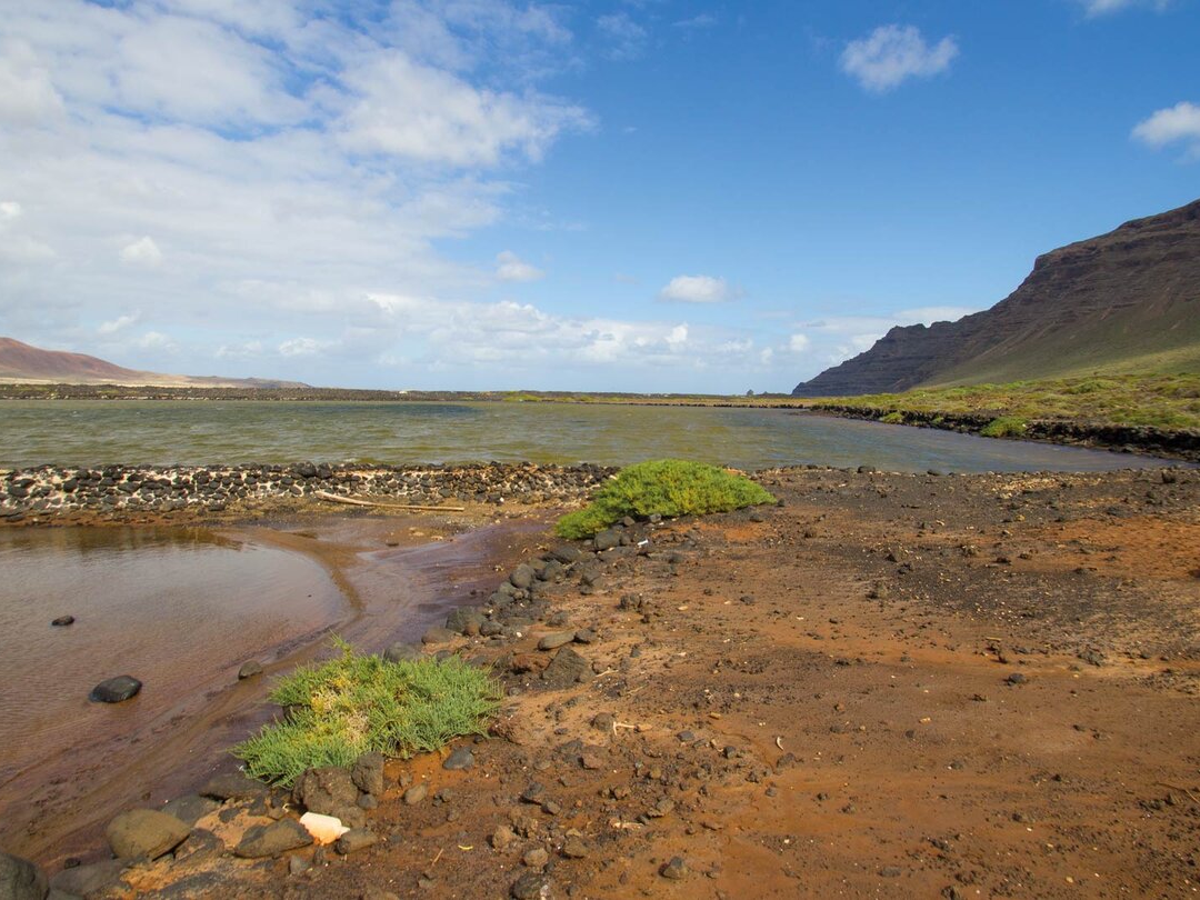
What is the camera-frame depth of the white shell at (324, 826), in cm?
430.9
